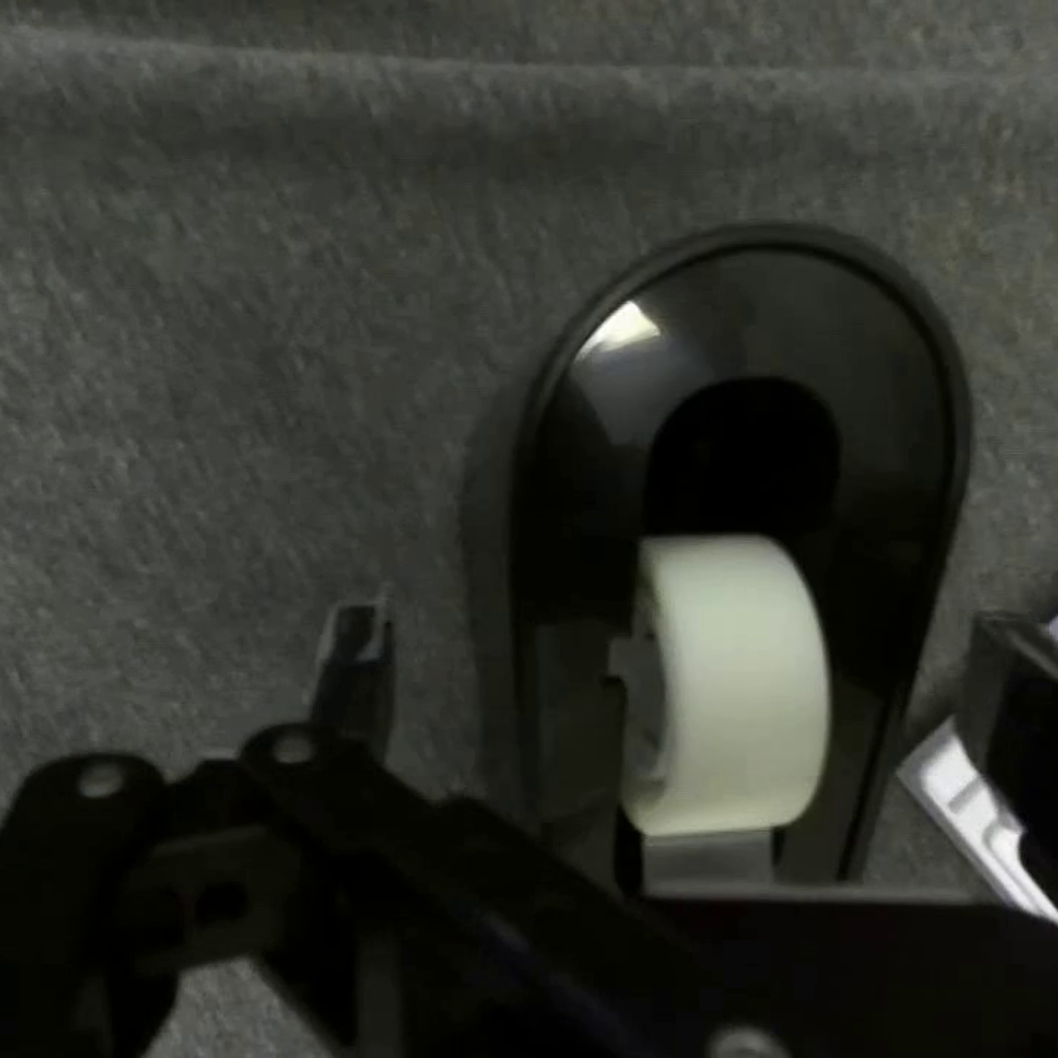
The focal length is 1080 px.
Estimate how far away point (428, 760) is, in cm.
20.3
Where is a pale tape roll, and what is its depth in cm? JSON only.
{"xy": [719, 663], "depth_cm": 14.0}
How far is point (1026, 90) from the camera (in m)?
0.214
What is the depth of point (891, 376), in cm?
15.3
